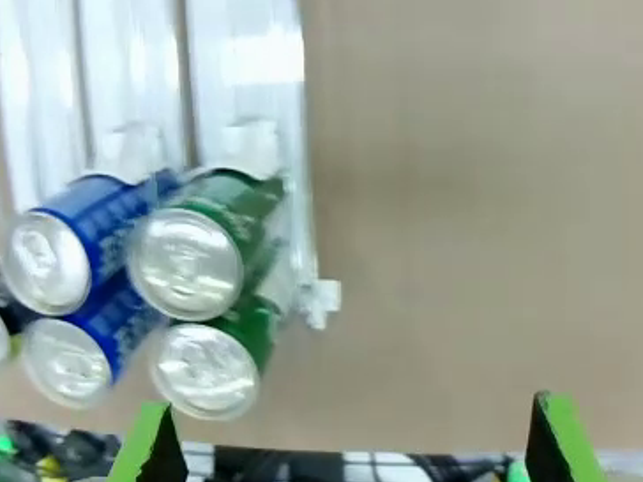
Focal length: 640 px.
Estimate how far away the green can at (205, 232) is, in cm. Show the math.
True size ≈ 4.9 cm
Edges: (168, 201), (253, 273)
Apparent size = √((253 - 168)² + (273 - 201)²) = 111 px
Depth = focal length · true size / apparent size = 640 · 4.9 / 111 = 28.3 cm
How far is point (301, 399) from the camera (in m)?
0.450
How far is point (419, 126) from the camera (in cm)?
38.9
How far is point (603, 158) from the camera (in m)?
0.386
